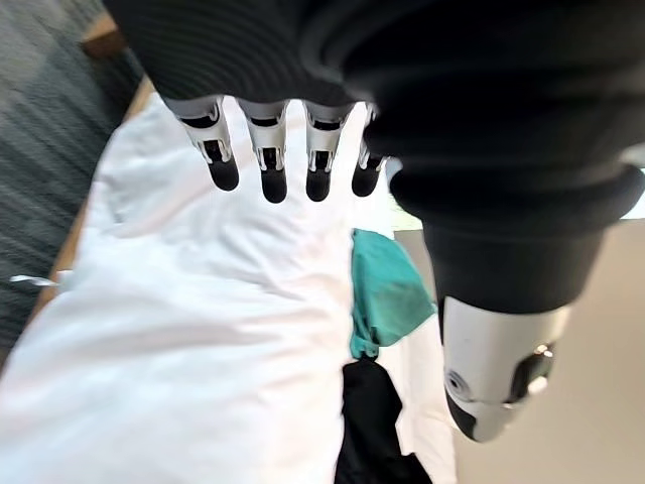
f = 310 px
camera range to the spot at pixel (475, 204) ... 6.3 centimetres
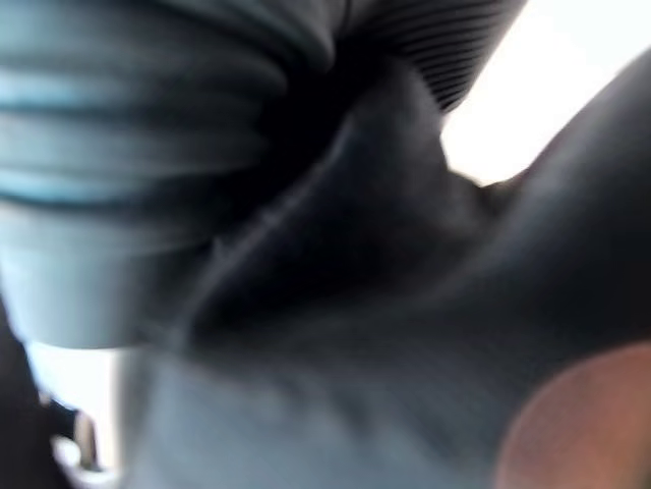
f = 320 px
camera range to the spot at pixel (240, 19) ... 9.9 centimetres
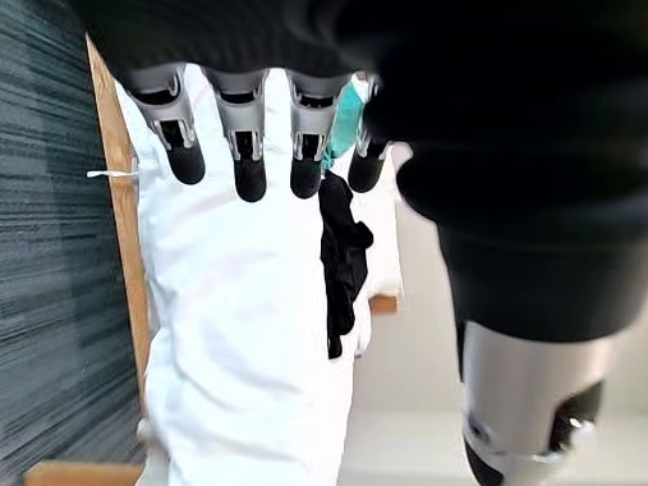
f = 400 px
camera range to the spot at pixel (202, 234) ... 58.6 centimetres
